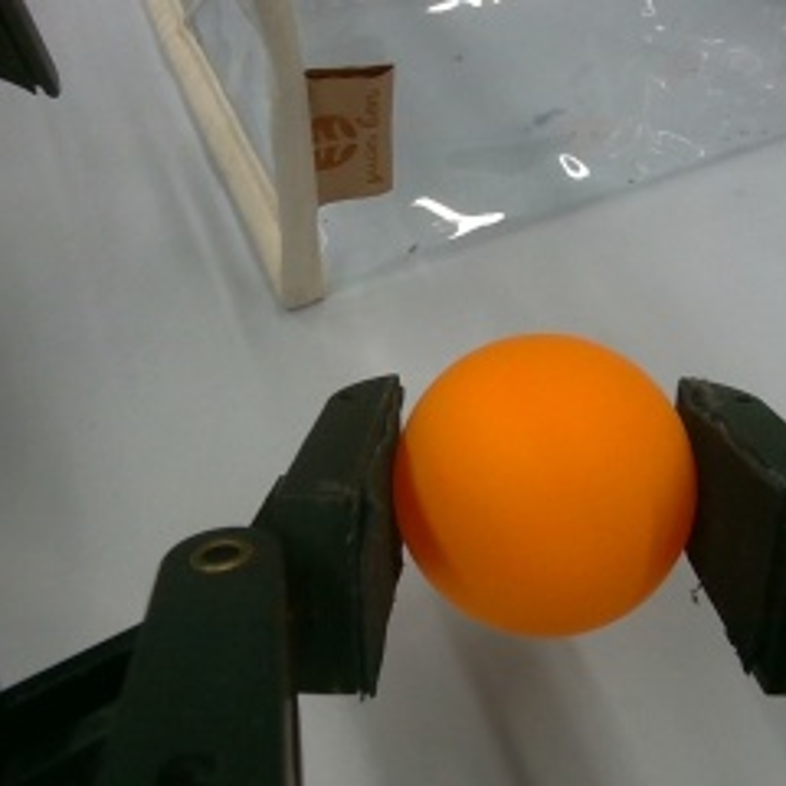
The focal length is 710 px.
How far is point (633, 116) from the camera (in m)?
0.209
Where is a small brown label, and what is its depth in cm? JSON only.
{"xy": [348, 135], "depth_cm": 14.0}
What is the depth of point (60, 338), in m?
0.165
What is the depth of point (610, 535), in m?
0.069
